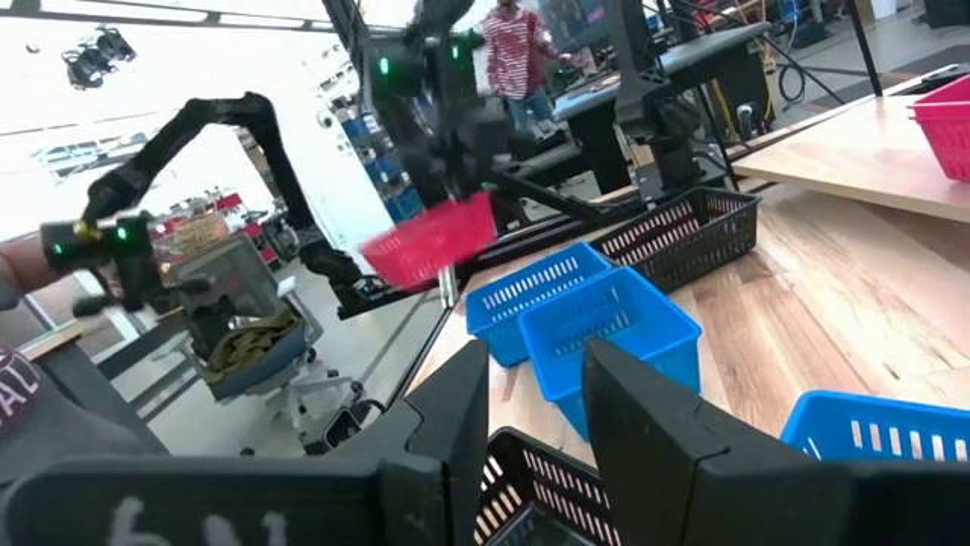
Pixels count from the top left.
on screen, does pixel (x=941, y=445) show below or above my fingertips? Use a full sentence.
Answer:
Pixel (x=941, y=445) appears below the fingertips in the frame.
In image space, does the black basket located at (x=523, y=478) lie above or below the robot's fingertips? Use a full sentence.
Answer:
The black basket located at (x=523, y=478) appears below the robot's fingertips in the picture.
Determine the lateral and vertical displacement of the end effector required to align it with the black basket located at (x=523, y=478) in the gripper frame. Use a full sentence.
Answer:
Aligning the claw with the black basket located at (x=523, y=478) in the end effector's frame takes 1.1 centimetres right and 18.9 centimetres down.
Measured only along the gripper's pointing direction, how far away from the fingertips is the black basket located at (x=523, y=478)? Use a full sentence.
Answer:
In the gripper's forward direction, the gap from the tips to the black basket located at (x=523, y=478) measures 16.6 centimetres.
